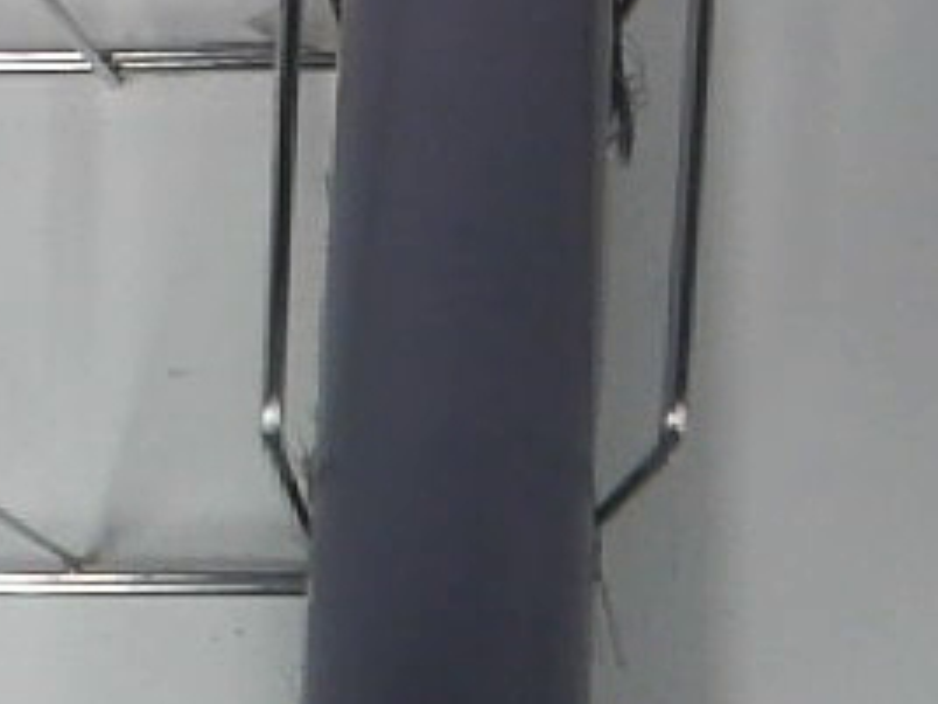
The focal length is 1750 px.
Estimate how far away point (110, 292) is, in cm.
27.5
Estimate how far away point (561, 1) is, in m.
0.171
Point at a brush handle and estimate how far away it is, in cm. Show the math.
Location: (453, 471)
Edges: (308, 619), (588, 627)
Size in pixels = sqrt((588 - 308)^2 + (627 - 619)^2) = 280 px
Actual size ≈ 2.7 cm
Distance = focal length * actual size / size in pixels = 1750 * 2.7 / 280 = 16.9 cm
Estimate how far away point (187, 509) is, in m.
0.272
